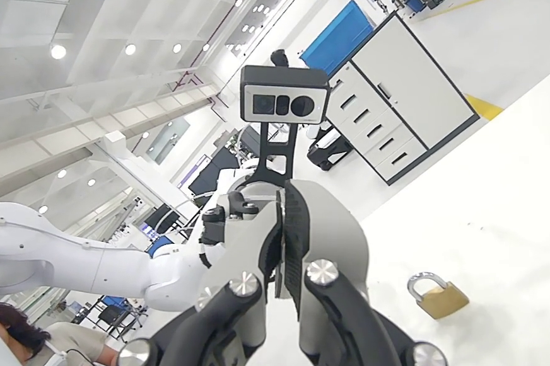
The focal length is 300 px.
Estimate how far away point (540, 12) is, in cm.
206.2
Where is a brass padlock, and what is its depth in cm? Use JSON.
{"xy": [447, 298], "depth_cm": 32.0}
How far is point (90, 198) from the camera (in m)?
5.468
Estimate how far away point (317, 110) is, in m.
0.233
